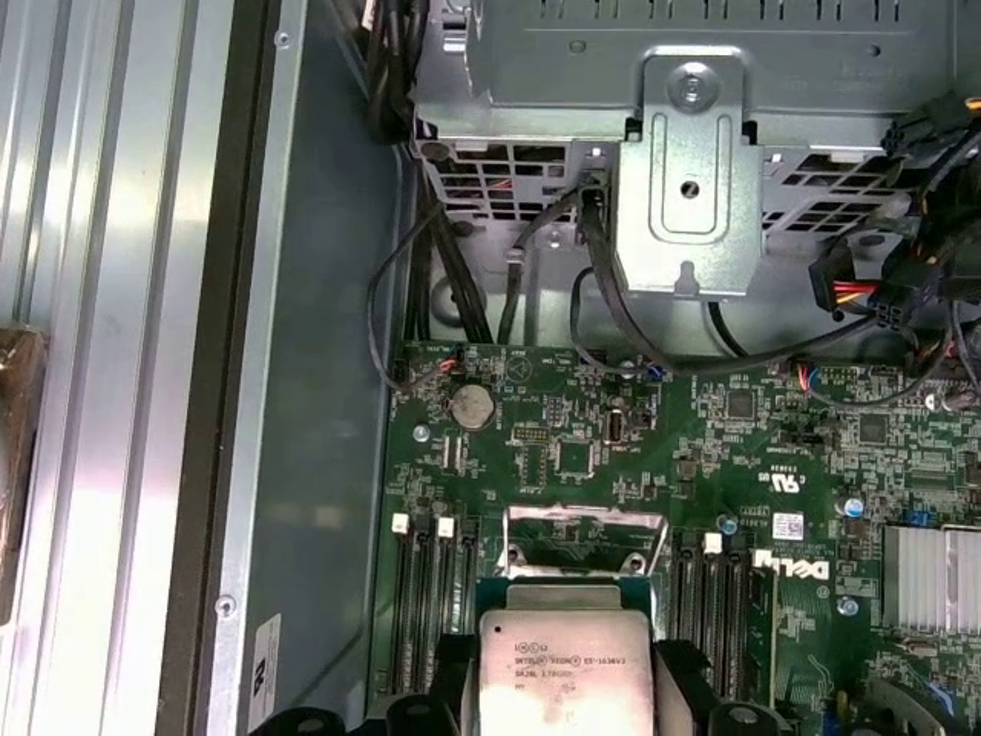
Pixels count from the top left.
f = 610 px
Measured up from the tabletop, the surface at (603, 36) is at 12 centimetres.
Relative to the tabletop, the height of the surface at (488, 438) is 4 centimetres.
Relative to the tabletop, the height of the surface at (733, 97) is 12 centimetres.
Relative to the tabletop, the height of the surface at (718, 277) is 12 centimetres.
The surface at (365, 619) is 4 centimetres above the tabletop.
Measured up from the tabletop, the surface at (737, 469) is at 4 centimetres.
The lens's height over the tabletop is 32 centimetres.
